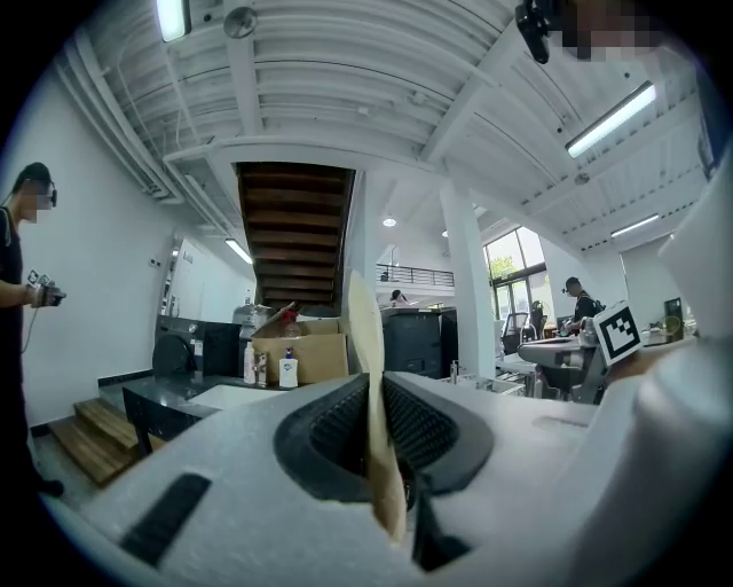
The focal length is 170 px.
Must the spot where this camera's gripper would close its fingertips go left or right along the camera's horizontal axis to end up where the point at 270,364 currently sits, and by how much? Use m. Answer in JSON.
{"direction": "left", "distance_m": 0.559}

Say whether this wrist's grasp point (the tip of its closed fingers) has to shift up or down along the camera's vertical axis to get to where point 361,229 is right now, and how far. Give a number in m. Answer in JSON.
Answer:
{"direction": "up", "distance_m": 0.616}

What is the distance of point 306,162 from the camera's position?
1.364m

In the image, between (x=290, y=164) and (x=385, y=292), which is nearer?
(x=290, y=164)

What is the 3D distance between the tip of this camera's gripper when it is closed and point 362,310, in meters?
0.046

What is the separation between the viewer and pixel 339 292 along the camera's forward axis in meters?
2.838

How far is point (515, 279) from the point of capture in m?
4.595

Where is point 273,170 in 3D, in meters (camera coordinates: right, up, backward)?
(-1.058, 1.302, -1.484)

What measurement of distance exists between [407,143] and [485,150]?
871mm

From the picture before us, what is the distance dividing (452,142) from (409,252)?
479.0cm

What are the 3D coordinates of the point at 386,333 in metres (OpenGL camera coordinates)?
(0.127, -0.357, -1.447)

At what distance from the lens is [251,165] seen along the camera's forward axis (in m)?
1.415

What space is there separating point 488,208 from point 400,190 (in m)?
2.536

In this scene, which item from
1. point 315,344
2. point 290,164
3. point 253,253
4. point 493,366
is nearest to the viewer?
point 315,344

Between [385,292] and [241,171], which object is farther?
[385,292]

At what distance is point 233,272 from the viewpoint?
3311 millimetres

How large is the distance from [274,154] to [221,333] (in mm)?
1621

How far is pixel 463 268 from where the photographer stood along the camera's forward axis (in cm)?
141.6

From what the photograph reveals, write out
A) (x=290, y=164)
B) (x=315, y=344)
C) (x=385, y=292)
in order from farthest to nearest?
(x=385, y=292), (x=290, y=164), (x=315, y=344)

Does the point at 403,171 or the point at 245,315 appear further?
the point at 245,315

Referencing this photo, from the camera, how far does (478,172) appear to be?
167.7 centimetres

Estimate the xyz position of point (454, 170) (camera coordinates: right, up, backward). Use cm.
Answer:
(91.4, 134.6, -158.2)

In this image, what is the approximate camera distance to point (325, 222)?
202.6 centimetres

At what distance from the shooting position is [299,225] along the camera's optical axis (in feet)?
6.564

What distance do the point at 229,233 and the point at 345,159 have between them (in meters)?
2.371

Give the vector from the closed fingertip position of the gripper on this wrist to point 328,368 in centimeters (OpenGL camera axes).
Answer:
(-24.9, -37.4, -78.2)

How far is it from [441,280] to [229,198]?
636.1 centimetres
